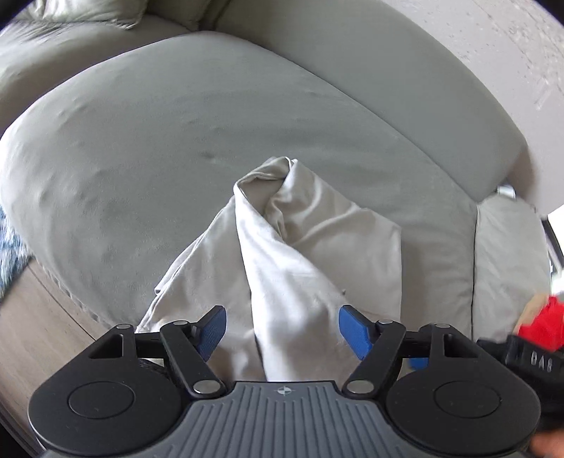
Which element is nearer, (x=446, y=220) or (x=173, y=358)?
(x=173, y=358)

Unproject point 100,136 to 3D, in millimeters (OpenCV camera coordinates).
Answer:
(-216, -127, 238)

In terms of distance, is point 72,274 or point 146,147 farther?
point 146,147

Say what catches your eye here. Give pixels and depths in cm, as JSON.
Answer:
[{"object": "gray couch", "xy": [148, 148], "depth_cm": 25.8}]

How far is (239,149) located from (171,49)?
1.010 feet

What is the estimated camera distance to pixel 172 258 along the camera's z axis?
21.1 cm

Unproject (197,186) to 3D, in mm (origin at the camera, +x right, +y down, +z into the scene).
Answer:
(-88, -59, 260)

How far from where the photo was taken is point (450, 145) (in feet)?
1.629

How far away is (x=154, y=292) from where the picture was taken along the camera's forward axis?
0.193m

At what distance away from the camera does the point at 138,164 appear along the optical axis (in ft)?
0.801

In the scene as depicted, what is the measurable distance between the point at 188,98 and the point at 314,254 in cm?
28.6

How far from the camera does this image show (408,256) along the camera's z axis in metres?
0.320

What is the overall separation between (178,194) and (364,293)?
20.6 centimetres

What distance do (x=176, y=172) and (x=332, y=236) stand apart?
0.177m

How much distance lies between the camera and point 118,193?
0.723ft

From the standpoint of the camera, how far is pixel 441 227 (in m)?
0.405

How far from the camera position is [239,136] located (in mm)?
318

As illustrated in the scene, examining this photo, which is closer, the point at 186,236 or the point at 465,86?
the point at 186,236
